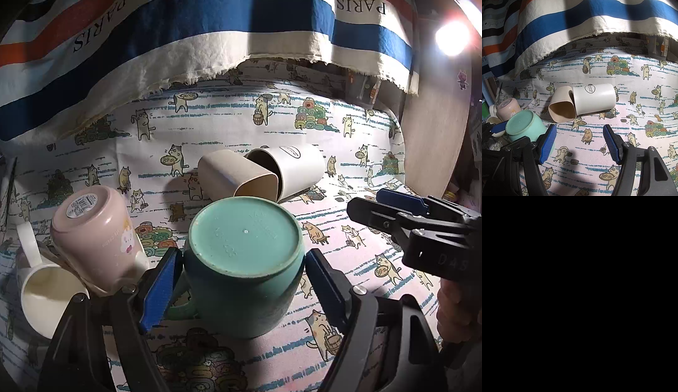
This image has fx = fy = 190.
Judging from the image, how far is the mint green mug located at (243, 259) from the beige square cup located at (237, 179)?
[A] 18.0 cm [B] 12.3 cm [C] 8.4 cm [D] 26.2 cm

[B] 12.3 cm

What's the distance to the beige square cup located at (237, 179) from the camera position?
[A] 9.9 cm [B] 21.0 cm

[B] 21.0 cm

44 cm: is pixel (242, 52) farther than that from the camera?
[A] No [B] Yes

[A] No

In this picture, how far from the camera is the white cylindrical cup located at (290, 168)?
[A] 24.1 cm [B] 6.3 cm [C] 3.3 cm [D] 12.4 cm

[A] 24.1 cm

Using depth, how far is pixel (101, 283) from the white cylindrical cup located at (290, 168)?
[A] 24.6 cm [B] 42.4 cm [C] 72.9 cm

[A] 24.6 cm

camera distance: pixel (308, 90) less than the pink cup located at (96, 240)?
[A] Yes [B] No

[B] No

